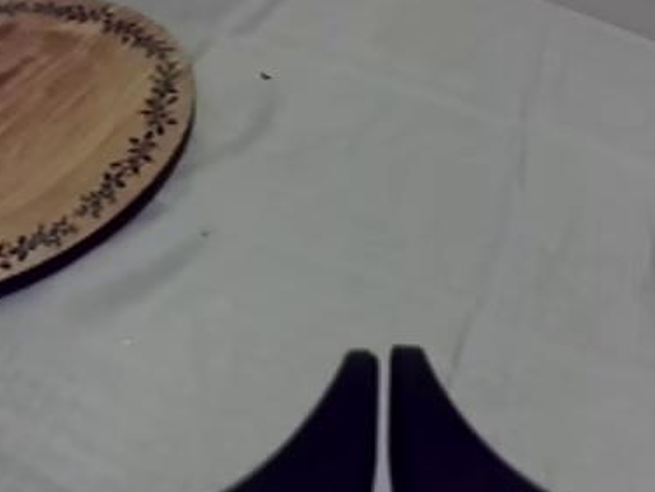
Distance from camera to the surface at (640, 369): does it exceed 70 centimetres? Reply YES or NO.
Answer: NO
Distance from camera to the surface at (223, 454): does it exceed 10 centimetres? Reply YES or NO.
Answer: YES
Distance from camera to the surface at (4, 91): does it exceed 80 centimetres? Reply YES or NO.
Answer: NO
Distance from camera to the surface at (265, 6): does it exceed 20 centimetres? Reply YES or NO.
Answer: YES
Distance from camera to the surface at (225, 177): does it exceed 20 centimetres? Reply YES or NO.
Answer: YES
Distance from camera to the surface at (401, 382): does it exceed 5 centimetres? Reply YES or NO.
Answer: YES
